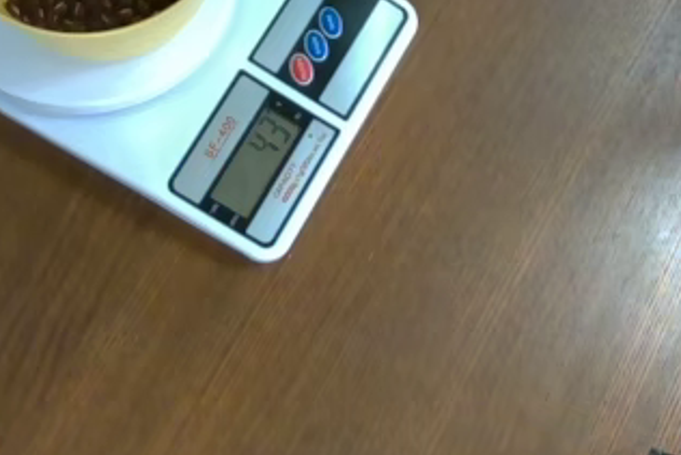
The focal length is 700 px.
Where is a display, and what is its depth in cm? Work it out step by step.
Position in the image: (266, 147)
Edge pixels: (229, 206), (283, 118)
Apparent size = sqrt((283 - 229)**2 + (206 - 118)**2) = 103 px
Physical size ~ 5.0 cm
Depth = focal length * physical size / apparent size = 700 * 5.0 / 103 = 34.0 cm
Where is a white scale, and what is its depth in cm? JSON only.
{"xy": [218, 121], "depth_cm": 32.7}
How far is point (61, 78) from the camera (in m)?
0.31
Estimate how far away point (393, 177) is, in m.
0.35
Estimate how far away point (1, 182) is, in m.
0.34
